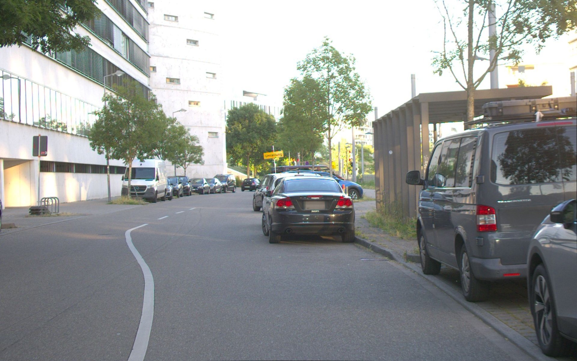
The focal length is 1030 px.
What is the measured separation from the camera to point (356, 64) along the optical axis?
43.8 m

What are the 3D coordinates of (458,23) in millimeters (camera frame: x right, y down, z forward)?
(2729, -2415, 16380)

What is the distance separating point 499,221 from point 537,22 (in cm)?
657

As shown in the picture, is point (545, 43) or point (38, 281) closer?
point (38, 281)

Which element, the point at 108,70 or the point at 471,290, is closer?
the point at 471,290

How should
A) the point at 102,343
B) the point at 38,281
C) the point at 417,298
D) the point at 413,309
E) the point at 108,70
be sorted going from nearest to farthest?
the point at 102,343
the point at 413,309
the point at 417,298
the point at 38,281
the point at 108,70

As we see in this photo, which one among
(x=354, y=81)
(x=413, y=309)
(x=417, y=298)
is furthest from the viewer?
(x=354, y=81)

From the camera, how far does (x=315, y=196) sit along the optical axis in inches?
819

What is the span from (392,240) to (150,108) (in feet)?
121

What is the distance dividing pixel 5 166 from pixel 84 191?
619 inches

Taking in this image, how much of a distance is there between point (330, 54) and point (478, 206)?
3325 centimetres

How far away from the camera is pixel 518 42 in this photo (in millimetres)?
17651

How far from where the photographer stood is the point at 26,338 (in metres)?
9.29

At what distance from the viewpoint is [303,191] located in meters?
21.2

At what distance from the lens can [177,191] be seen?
66410 millimetres

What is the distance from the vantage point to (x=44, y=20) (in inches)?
679

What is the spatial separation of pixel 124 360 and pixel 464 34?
980 cm

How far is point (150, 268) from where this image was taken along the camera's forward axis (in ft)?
53.3

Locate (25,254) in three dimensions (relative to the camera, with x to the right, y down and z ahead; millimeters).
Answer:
(-4917, 1449, 19388)

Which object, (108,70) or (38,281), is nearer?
(38,281)

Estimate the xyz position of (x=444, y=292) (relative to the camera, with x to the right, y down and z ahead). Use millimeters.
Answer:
(1953, 1422, 12714)

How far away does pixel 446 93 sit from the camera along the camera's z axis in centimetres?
1948

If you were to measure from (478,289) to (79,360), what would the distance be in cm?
473
